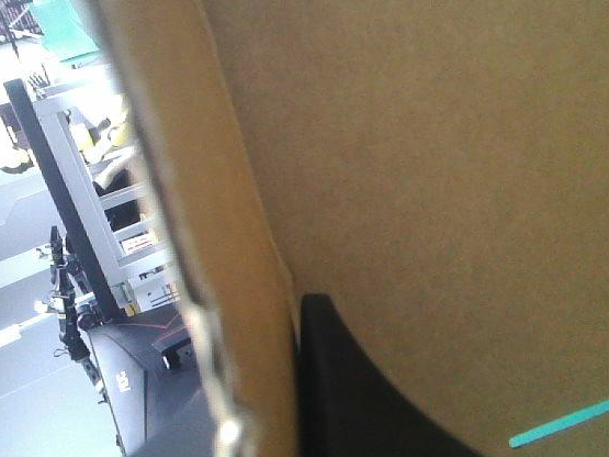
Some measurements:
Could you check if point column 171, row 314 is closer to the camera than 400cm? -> yes
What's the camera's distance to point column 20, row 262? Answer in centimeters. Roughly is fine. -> 521cm.
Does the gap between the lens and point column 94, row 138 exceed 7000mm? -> no
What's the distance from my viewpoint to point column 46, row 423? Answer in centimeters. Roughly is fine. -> That's 388cm.
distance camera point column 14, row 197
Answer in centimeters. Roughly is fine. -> Point column 14, row 197 sits about 521cm away.
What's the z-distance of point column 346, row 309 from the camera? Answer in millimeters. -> Estimated at 157mm.
